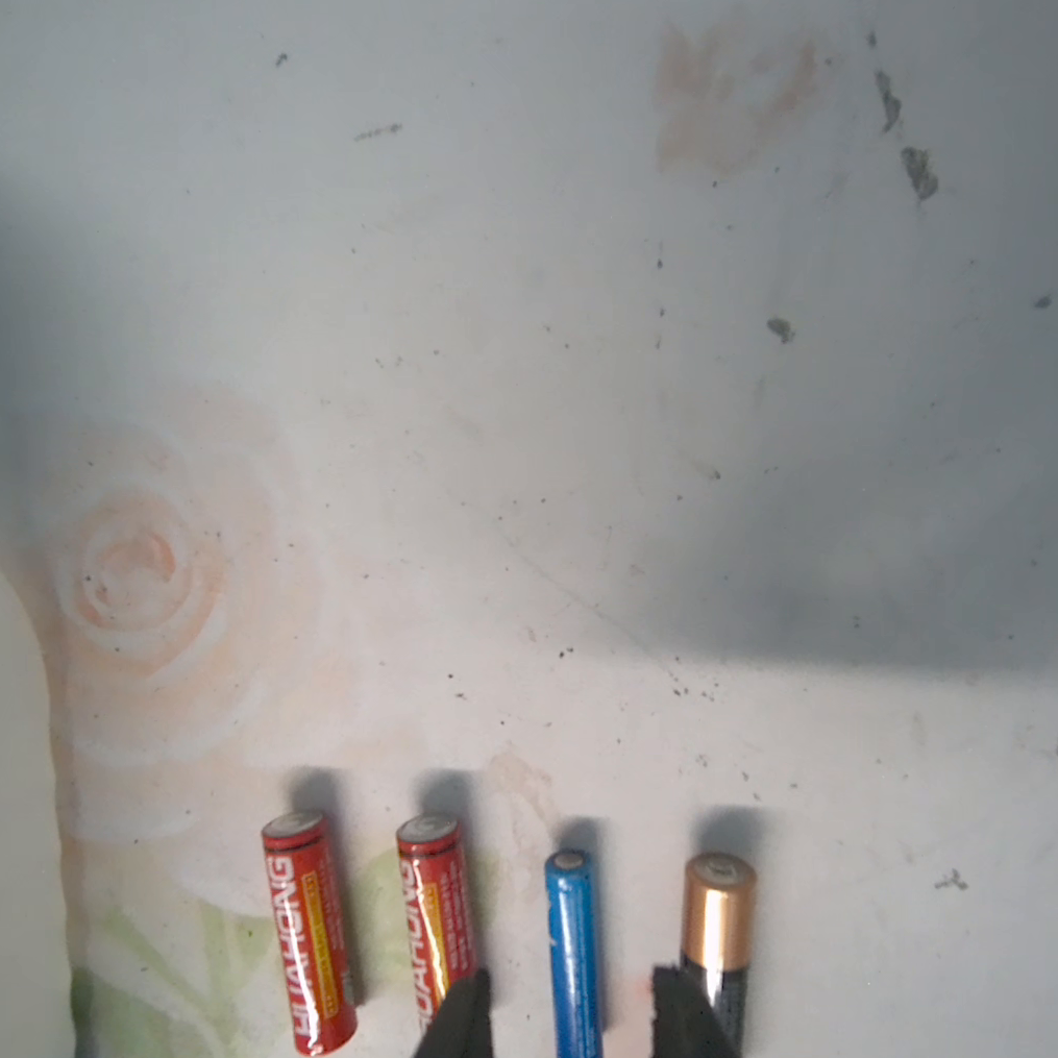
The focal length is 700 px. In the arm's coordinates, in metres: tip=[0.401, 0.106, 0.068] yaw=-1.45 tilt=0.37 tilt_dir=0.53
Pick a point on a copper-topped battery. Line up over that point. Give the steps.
Copper-topped battery: at (715, 872)
Spot straight below the gripper: (590, 813)
Gap right in the image ≈ 0.025 m
Gap up in the image ≈ -0.007 m
Image right, in the arm's axes = (cos(yaw), sin(yaw)) = (cos(-1.45), sin(-1.45)) = (0.121, -0.993)
Image up, in the arm's axes = (-sin(yaw), cos(yaw)) = (0.993, 0.121)
Move = gap right · image right + gap up · image up = 0.025 · (0.121, -0.993) + (-0.007) · (0.993, 0.121) = (-0.004, -0.026) m
New position = tip + move = (0.401, 0.106) + (-0.004, -0.026) = (0.397, 0.080) m
Distance to move = √((-0.004)² + (-0.026)²) = 0.026 m
Lined up before moving (within 0.02 m)? 0.026 ≥ 0.02, so no
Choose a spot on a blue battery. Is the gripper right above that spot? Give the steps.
Blue battery: at (569, 872)
Spot straight below the gripper: (590, 813)
Gap right in the image ≈ -0.004 m
Gap up in the image ≈ -0.010 m
Image right, in the arm's axes = (cos(yaw), sin(yaw)) = (cos(-1.45), sin(-1.45)) = (0.121, -0.993)
Image up, in the arm's axes = (-sin(yaw), cos(yaw)) = (0.993, 0.121)
Move = gap right · image right + gap up · image up = -0.004 · (0.121, -0.993) + (-0.010) · (0.993, 0.121) = (-0.010, 0.003) m
New position = tip + move = (0.401, 0.106) + (-0.010, 0.003) = (0.391, 0.109) m
Distance to move = √((-0.010)² + 0.003²) = 0.010 m
Lined up (within 0.02 m)? 0.010 < 0.02, so yes
